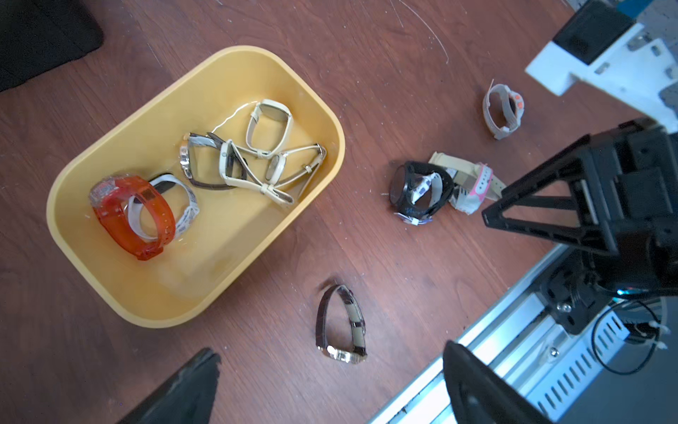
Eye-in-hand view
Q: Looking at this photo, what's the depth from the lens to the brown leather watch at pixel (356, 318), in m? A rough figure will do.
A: The camera is 0.25 meters from the brown leather watch at pixel (356, 318).
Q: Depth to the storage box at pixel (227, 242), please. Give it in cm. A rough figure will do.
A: 26 centimeters or so.
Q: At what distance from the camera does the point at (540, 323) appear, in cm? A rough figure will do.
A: Depth: 29 centimeters.
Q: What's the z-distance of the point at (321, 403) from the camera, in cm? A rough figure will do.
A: I'd estimate 25 centimeters.
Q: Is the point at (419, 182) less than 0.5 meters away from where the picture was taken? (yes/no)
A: Yes
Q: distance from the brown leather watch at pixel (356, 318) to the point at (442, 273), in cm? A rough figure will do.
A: ~12 centimeters
